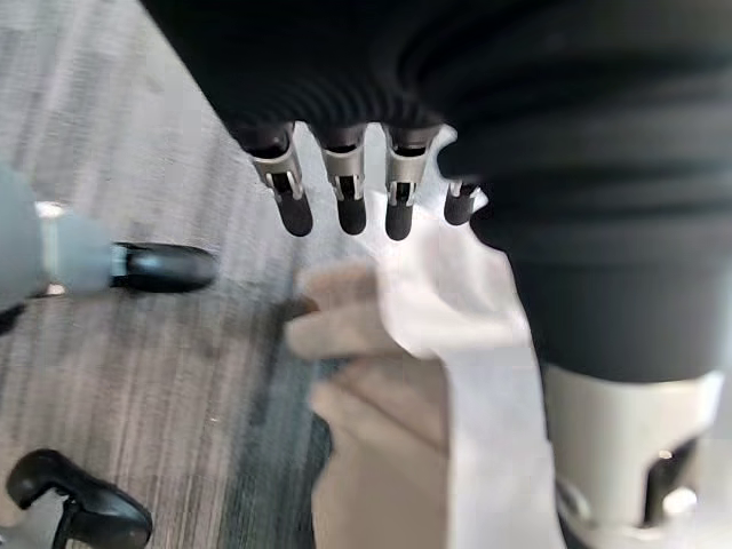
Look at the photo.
Please identify which of the spot at pixel (x=634, y=236) and the spot at pixel (x=21, y=501) is nearest the camera. Answer in a sentence.

Of the spot at pixel (x=634, y=236) and the spot at pixel (x=21, y=501), the camera is closer to the spot at pixel (x=634, y=236).

Please identify which of the spot at pixel (x=644, y=439) and the spot at pixel (x=167, y=245) is nearest the camera. Answer in a sentence.

Of the spot at pixel (x=644, y=439) and the spot at pixel (x=167, y=245), the camera is closer to the spot at pixel (x=644, y=439).

Please identify which of the spot at pixel (x=645, y=432) and the spot at pixel (x=21, y=446) is nearest the camera. Answer in a sentence.

Of the spot at pixel (x=645, y=432) and the spot at pixel (x=21, y=446), the camera is closer to the spot at pixel (x=645, y=432).

Calculate the distance from the spot at pixel (x=21, y=501) to the spot at pixel (x=21, y=446). Answer in a sentence.

The actual distance between the spot at pixel (x=21, y=501) and the spot at pixel (x=21, y=446) is close to 6.9 cm.

